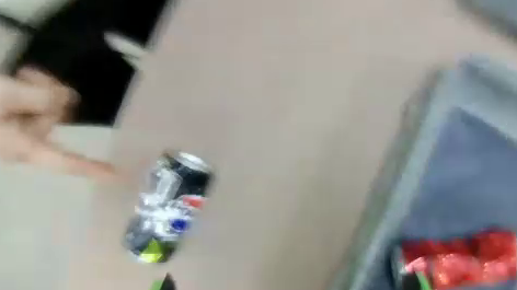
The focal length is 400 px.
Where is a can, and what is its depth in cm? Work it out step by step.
Pixel: (167, 208)
Edges: (140, 194), (192, 221)
Apparent size = sqrt((192 - 140)^2 + (221 - 194)^2) = 59 px
Real size ≈ 6.0 cm
Depth = focal length * real size / apparent size = 400 * 6.0 / 59 = 40.7 cm
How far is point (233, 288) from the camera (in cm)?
40.4
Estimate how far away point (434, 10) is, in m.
0.374
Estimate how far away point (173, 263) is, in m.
0.413
